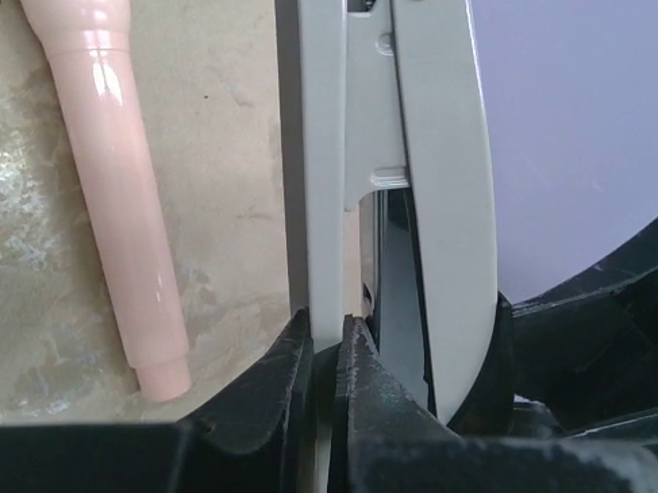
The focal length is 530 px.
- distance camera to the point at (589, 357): 20 cm.
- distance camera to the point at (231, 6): 37 cm.
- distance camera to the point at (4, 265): 24 cm.
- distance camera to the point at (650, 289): 19 cm.
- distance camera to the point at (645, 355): 19 cm.
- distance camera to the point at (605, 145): 65 cm.
